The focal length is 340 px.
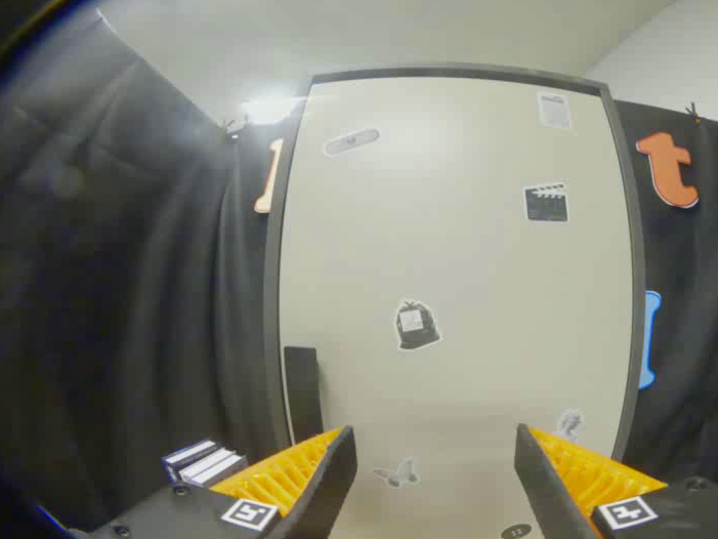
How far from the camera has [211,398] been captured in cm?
83.5

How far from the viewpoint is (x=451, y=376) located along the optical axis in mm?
220

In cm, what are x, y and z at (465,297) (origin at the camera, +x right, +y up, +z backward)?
(7.4, -2.2, -22.5)

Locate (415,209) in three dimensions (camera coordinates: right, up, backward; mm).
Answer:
(39, 51, -240)

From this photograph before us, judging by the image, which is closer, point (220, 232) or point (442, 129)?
point (442, 129)

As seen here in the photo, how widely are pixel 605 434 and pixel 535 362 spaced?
4.27 inches

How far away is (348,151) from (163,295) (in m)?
0.736

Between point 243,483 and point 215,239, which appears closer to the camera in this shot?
point 243,483

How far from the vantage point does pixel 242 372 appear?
868 millimetres

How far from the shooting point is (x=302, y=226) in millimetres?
255

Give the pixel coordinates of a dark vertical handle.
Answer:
[302,390]

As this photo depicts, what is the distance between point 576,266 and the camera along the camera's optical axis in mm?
212

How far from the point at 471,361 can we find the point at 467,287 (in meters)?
0.061

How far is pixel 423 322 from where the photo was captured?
0.228m

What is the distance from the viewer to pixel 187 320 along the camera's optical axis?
2.750 feet

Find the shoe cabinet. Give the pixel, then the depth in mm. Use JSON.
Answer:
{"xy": [454, 253], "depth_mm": 231}

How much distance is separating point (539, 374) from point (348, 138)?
25.9 centimetres

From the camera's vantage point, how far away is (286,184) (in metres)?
0.264

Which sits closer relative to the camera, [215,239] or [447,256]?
[447,256]
